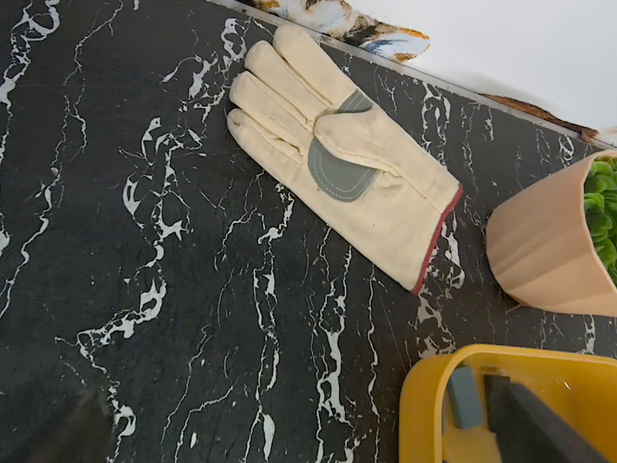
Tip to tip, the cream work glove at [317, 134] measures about 24.2 cm.
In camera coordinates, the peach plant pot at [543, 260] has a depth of 36.2 cm.
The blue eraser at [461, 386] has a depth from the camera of 36.5 cm.
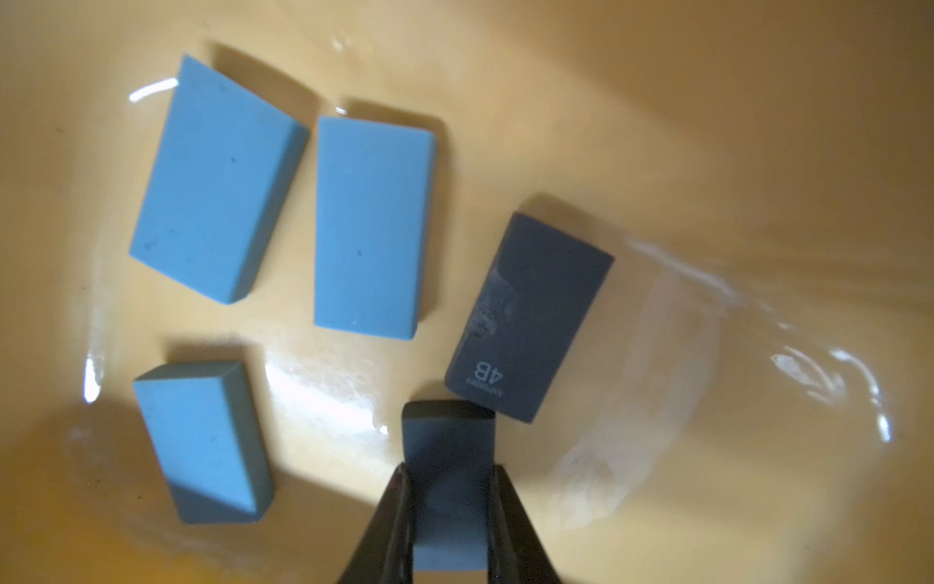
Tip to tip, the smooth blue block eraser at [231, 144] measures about 4.1 cm.
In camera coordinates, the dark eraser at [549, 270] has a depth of 7.3 cm.
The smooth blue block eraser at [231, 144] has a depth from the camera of 6.7 cm.
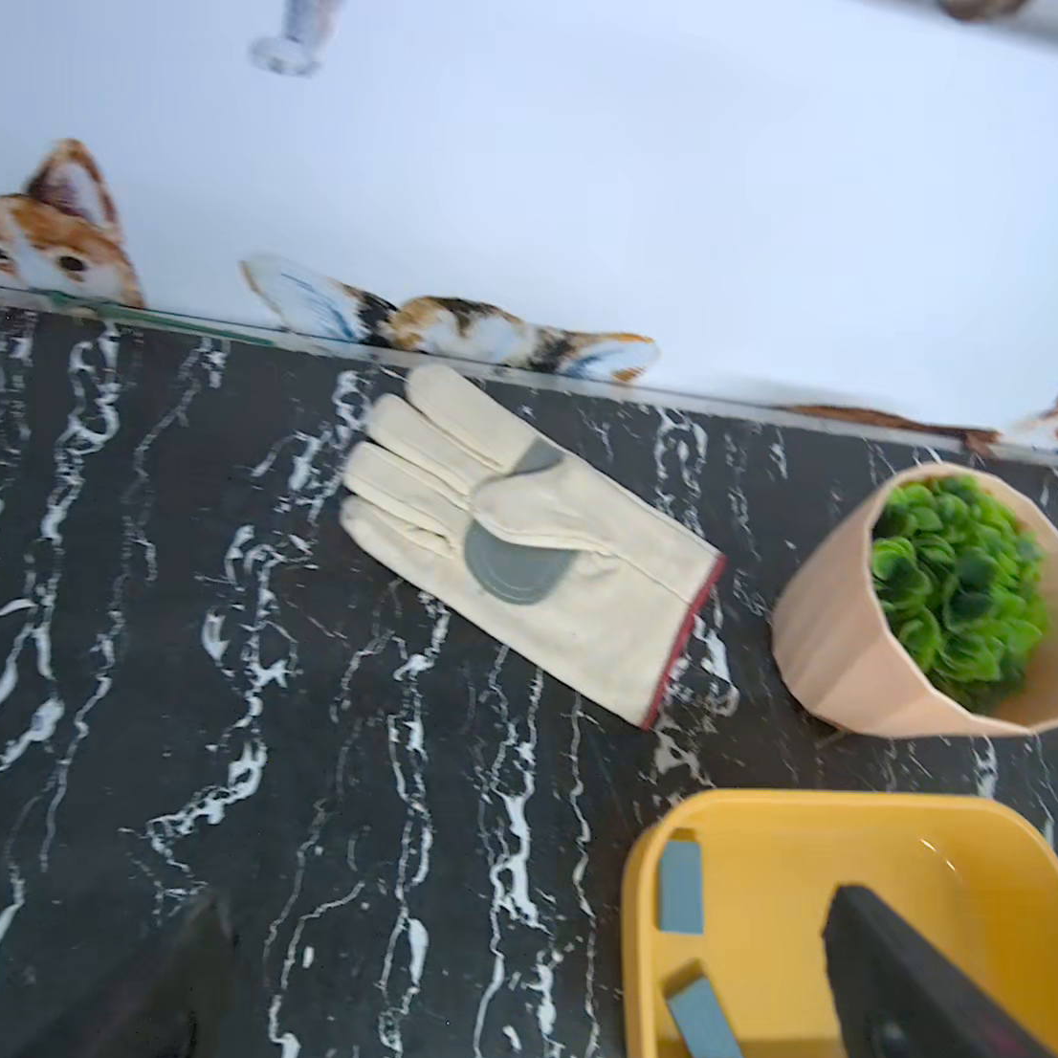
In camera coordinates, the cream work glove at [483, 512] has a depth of 40.7 cm.
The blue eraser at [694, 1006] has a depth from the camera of 33.4 cm.
